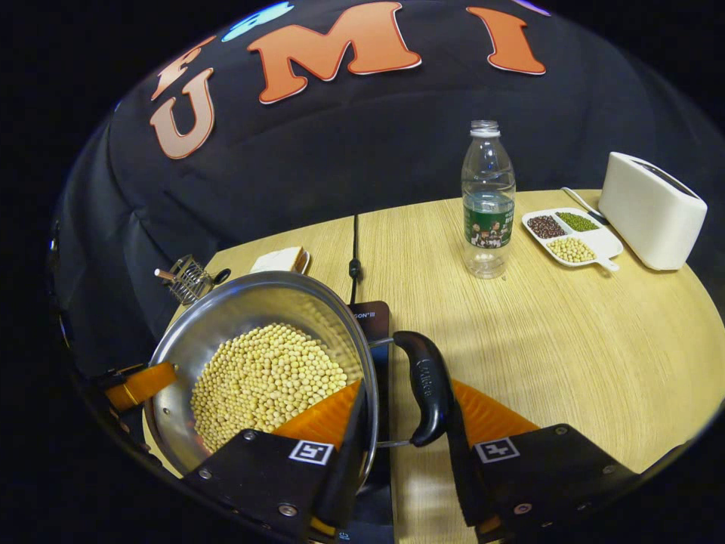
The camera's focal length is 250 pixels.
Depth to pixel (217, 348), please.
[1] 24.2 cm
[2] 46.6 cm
[1] 24.2 cm
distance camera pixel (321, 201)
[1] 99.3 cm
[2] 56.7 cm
[2] 56.7 cm
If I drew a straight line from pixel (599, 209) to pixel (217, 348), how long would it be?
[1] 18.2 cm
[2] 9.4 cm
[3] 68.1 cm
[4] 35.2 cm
[3] 68.1 cm
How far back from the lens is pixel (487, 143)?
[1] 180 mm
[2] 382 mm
[1] 180 mm
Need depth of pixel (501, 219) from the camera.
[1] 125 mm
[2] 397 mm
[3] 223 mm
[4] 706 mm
[3] 223 mm
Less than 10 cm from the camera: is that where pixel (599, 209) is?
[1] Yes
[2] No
[2] No
